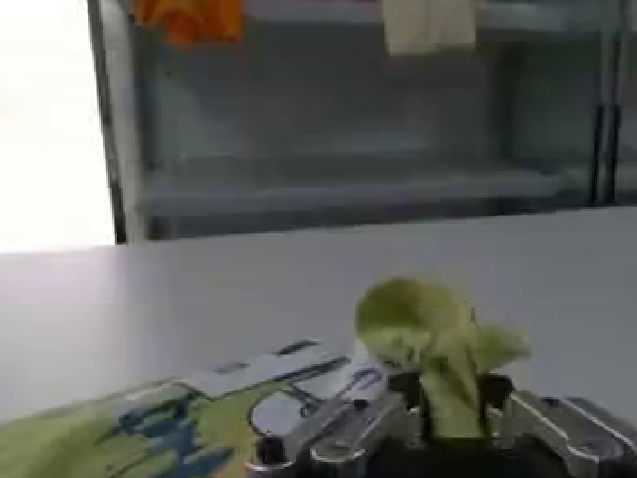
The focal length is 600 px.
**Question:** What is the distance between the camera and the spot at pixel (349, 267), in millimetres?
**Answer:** ~540 mm.

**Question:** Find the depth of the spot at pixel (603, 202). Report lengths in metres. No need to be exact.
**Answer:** ~1.19 m.

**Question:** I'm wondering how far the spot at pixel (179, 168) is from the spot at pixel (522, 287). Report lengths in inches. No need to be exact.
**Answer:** ~41 in.

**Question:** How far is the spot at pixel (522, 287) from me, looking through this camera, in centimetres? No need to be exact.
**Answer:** ~48 cm.

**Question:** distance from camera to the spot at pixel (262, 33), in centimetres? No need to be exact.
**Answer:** ~145 cm.

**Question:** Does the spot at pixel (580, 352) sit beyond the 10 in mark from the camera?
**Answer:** Yes.

